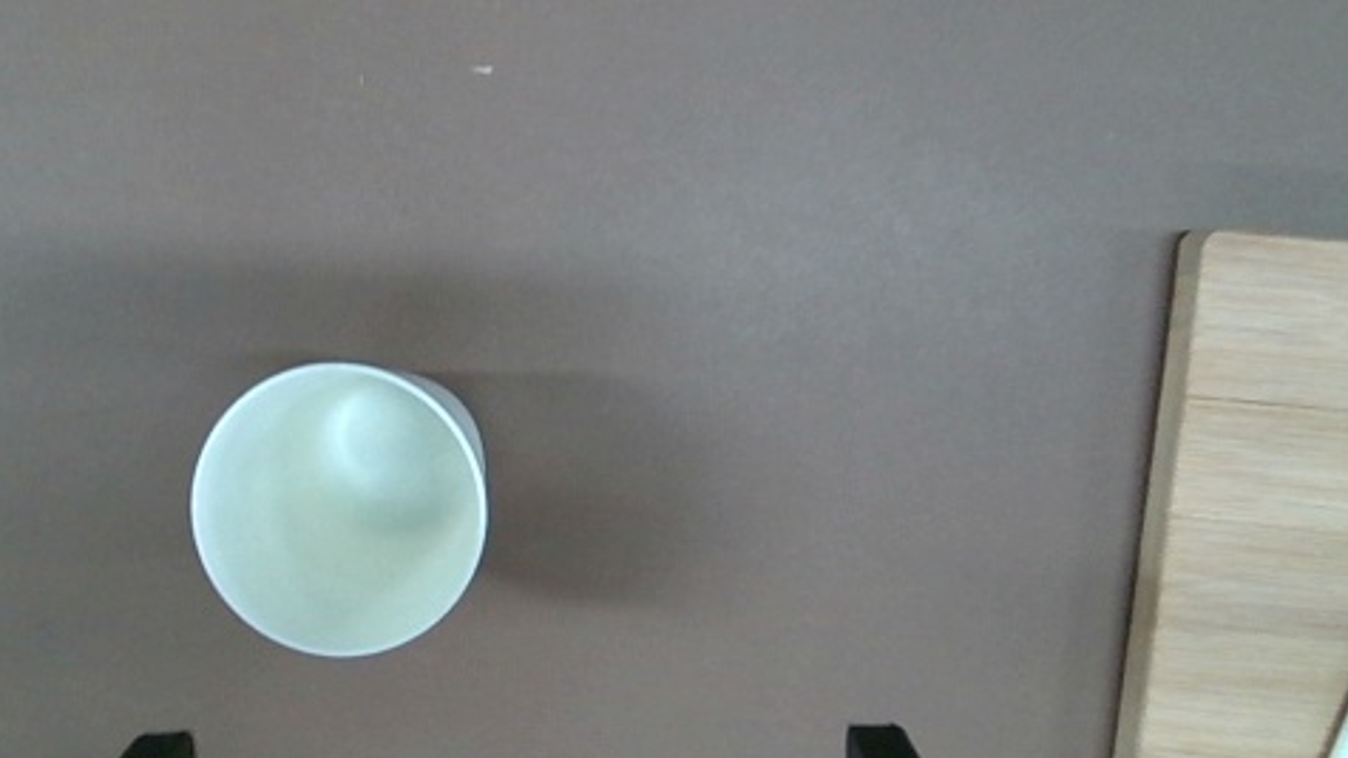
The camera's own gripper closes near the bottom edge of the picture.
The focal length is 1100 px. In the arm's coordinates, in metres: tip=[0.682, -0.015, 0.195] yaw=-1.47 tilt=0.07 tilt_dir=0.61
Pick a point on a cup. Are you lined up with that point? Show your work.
Cup: pixel (339, 489)
Spot straight below the gripper: (577, 497)
Error right in the image ≈ -0.077 m
Error up in the image ≈ 0.003 m
Image right, in the arm's axes = (cos(yaw), sin(yaw)) = (cos(-1.47), sin(-1.47)) = (0.101, -0.995)
Image up, in the arm's axes = (-sin(yaw), cos(yaw)) = (0.995, 0.101)
Move = error right · image right + error up · image up = -0.077 · (0.101, -0.995) + 0.003 · (0.995, 0.101) = (-0.005, 0.077) m
Goal = tip + move = (0.682, -0.015) + (-0.005, 0.077) = (0.677, 0.062) m
Length of the move = √((-0.005)² + 0.077²) = 0.077 m
Lined up (within 0.02 m)? 0.077 ≥ 0.02, so no
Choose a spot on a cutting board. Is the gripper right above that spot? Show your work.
Cutting board: pixel (1315, 353)
Spot straight below the gripper: (577, 497)
Error right in the image ≈ 0.229 m
Error up in the image ≈ 0.046 m
Image right, in the arm's axes = (cos(yaw), sin(yaw)) = (cos(-1.47), sin(-1.47)) = (0.101, -0.995)
Image up, in the arm's axes = (-sin(yaw), cos(yaw)) = (0.995, 0.101)
Move = error right · image right + error up · image up = 0.229 · (0.101, -0.995) + 0.046 · (0.995, 0.101) = (0.069, -0.223) m
Goal = tip + move = (0.682, -0.015) + (0.069, -0.223) = (0.751, -0.238) m
Length of the move = √(0.069² + (-0.223)²) = 0.233 m
Lined up (within 0.02 m)? 0.233 ≥ 0.02, so no
